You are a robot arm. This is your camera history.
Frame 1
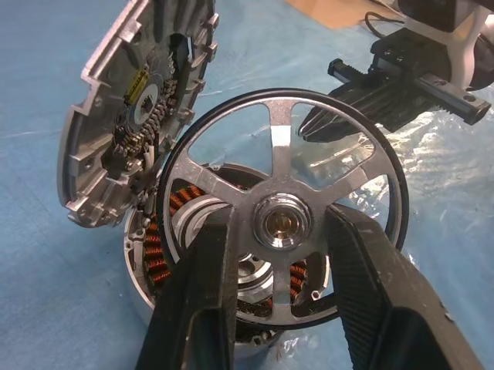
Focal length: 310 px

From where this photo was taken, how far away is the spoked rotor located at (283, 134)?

About 3.8 inches.

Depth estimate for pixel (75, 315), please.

About 5.4 inches.

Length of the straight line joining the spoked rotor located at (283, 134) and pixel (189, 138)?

About 1.2 inches.

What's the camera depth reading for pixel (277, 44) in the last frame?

About 16.5 inches.

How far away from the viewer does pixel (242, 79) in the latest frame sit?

About 12.8 inches.

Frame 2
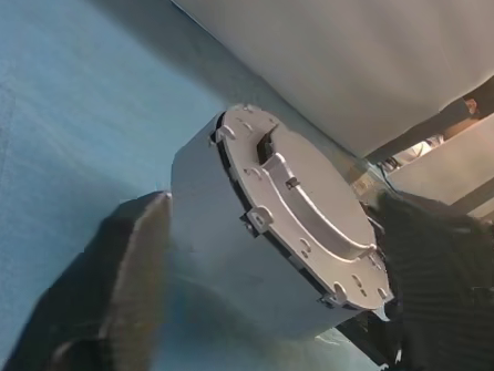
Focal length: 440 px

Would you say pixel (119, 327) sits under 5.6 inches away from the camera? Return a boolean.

True

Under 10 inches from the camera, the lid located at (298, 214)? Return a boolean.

True

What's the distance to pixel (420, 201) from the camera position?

About 3.6 inches.

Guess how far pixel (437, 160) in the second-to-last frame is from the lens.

About 13.2 inches.

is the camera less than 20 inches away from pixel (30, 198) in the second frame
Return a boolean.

True

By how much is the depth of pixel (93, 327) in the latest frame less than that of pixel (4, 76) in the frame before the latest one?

6.4 inches.

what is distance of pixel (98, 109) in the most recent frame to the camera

About 10.6 inches.

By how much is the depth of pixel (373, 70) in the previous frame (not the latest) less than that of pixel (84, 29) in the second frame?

4.3 inches.

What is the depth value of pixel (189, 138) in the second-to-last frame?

About 3.8 inches.

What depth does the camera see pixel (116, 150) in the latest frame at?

About 10.2 inches.

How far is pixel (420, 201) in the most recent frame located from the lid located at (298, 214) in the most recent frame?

About 2.8 inches.

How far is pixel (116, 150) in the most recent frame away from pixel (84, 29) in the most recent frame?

About 5.1 inches.

